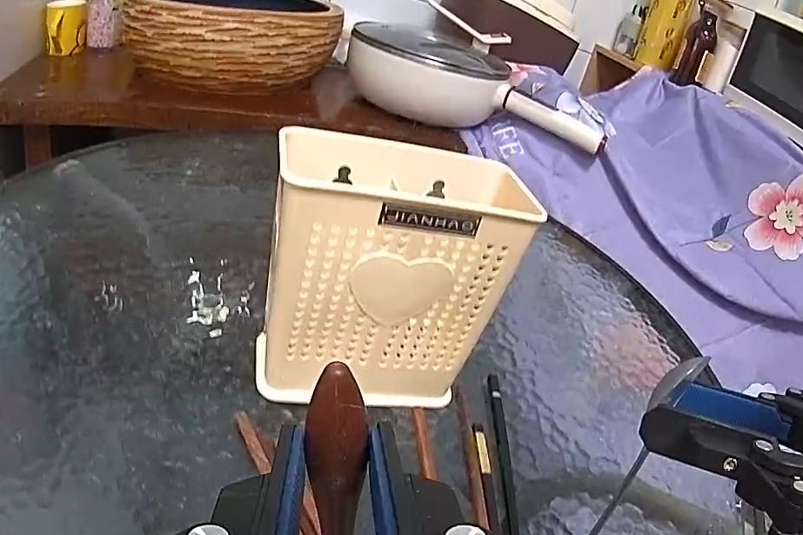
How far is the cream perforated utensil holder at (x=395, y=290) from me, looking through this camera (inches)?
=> 11.3in
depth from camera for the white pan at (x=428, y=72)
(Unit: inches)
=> 29.4in
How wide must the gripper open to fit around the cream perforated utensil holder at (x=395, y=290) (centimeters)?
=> 13.3cm
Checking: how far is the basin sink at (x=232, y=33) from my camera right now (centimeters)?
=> 68.5cm
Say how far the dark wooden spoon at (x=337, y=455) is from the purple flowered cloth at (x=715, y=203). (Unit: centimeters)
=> 95.0cm
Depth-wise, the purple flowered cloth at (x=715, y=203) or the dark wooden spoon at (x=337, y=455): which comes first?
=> the dark wooden spoon
